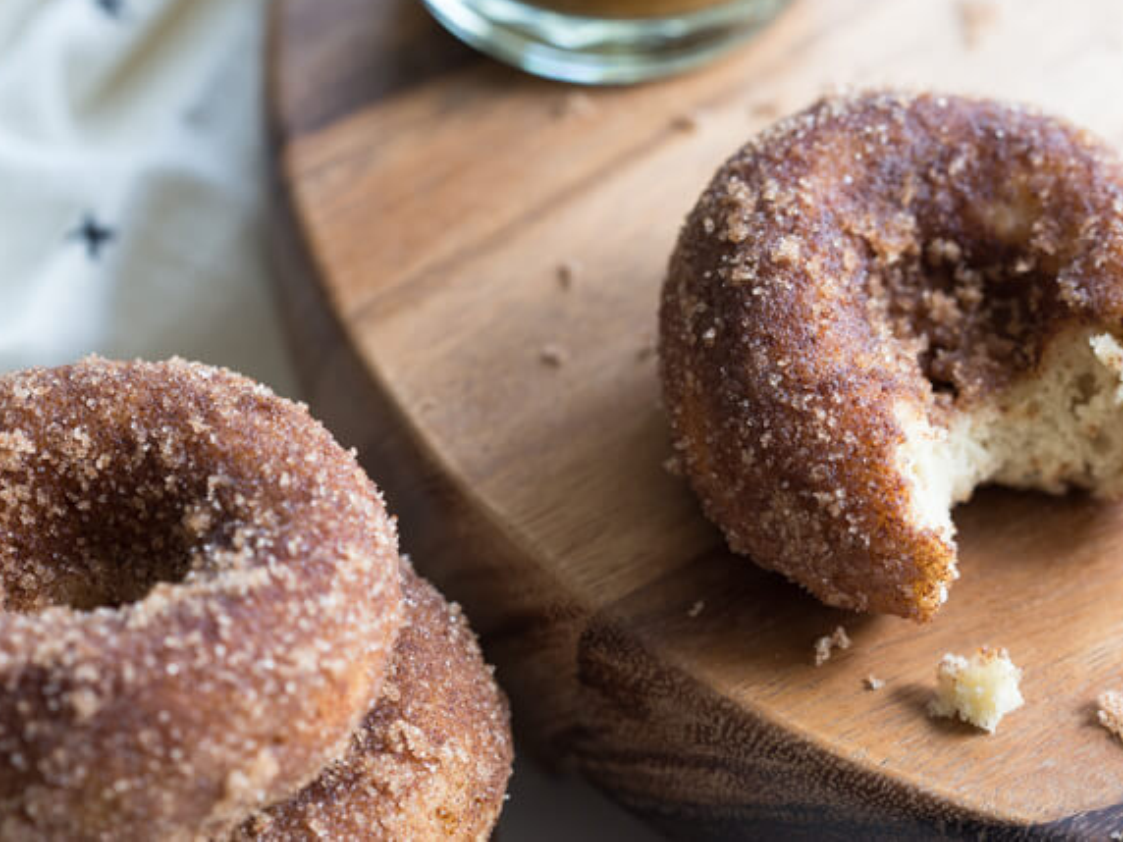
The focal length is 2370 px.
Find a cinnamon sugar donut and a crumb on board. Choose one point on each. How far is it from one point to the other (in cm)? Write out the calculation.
Cinnamon sugar donut: pixel (931, 336), depth ≈ 33.6 cm
Crumb on board: pixel (976, 687), depth ≈ 31.7 cm
Offset in the image plane ≈ 4.7 cm
Depth offset = 33.6 − 31.7 = 1.9 cm
Distance = √(offset in the image plane² + depth offset²) = √(4.7² + 1.9²) = 5.1 cm
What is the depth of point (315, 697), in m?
0.280
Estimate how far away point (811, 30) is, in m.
0.416
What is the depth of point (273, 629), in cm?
28.0
